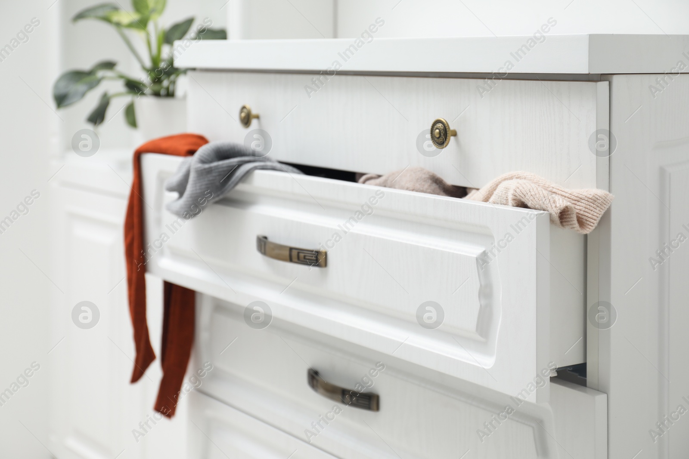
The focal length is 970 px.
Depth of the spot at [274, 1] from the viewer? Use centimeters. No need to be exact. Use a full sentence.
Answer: The distance between the lens and the spot at [274, 1] is 188 centimeters.
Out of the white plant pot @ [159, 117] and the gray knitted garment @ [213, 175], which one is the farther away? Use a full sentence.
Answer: Of the white plant pot @ [159, 117] and the gray knitted garment @ [213, 175], the one farther from the camera is the white plant pot.
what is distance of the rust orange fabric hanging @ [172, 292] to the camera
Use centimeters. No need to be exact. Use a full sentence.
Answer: The rust orange fabric hanging @ [172, 292] sits 171 centimeters from the camera.
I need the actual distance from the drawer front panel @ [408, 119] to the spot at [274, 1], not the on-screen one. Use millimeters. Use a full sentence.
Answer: Between the drawer front panel @ [408, 119] and the spot at [274, 1], the distance is 636 millimeters.
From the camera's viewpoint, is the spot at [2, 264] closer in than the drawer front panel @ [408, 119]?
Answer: no
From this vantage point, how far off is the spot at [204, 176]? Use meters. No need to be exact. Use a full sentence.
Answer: The distance from the camera to the spot at [204, 176] is 1.41 meters.
